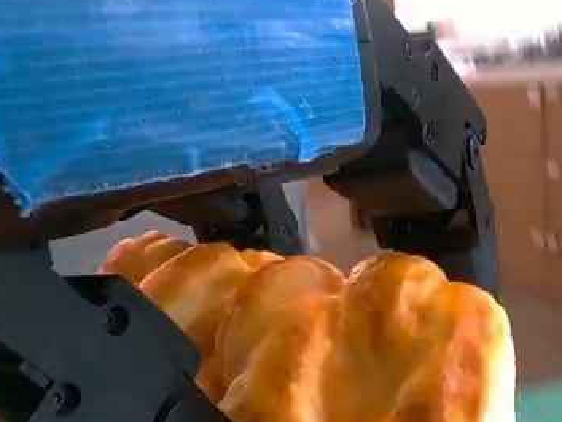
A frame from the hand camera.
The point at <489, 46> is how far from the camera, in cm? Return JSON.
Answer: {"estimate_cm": 252.4}
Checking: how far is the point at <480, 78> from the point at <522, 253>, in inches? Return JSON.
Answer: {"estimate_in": 27.5}
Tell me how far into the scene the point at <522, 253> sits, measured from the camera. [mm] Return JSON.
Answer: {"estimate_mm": 2273}
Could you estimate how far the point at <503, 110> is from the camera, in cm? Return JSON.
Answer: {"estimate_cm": 226.9}
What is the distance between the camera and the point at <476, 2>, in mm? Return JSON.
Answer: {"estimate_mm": 2541}
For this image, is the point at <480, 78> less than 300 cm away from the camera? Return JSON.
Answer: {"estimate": true}
